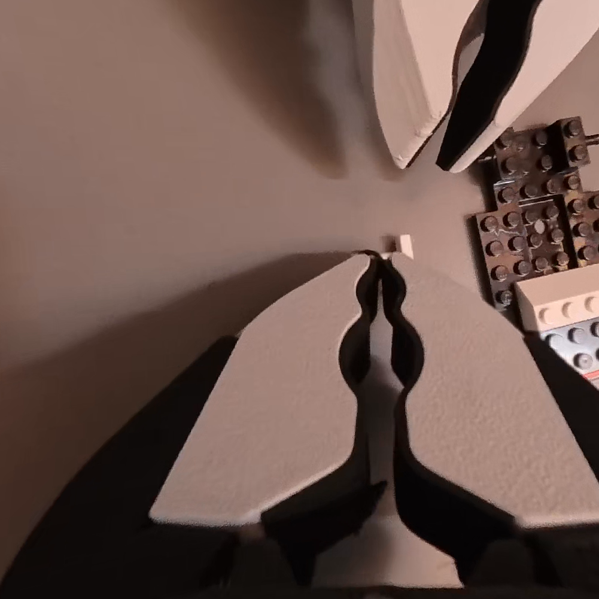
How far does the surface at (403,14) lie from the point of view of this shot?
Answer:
Around 9.3 centimeters.
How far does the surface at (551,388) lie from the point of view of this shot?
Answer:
About 7.8 centimeters from the camera.
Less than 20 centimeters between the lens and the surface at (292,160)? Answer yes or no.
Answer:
Yes.
